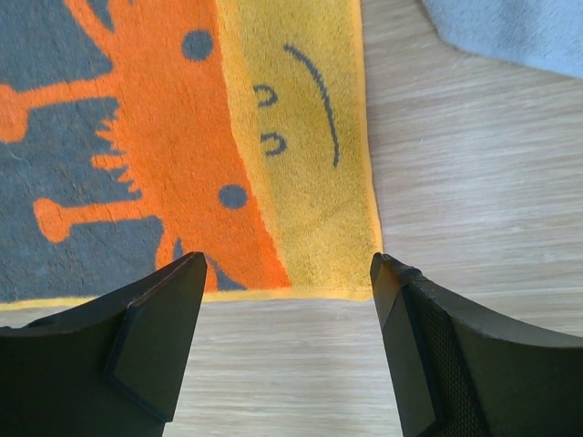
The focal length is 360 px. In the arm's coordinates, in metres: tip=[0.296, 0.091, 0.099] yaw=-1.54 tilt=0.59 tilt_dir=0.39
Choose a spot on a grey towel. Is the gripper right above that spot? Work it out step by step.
Grey towel: pixel (537, 34)
Spot straight below the gripper: (319, 204)
Offset right in the picture ≈ 0.105 m
Offset up in the picture ≈ 0.096 m
Picture right, in the arm's axes = (cos(yaw), sin(yaw)) = (cos(-1.54), sin(-1.54)) = (0.031, -1.000)
Picture up, in the arm's axes = (-sin(yaw), cos(yaw)) = (1.000, 0.031)
Move = offset right · picture right + offset up · picture up = 0.105 · (0.031, -1.000) + 0.096 · (1.000, 0.031) = (0.099, -0.102) m
Target = tip + move = (0.296, 0.091) + (0.099, -0.102) = (0.395, -0.011) m
Length of the move = √(0.099² + (-0.102)²) = 0.142 m
Lined up (within 0.02 m)? 0.142 ≥ 0.02, so no
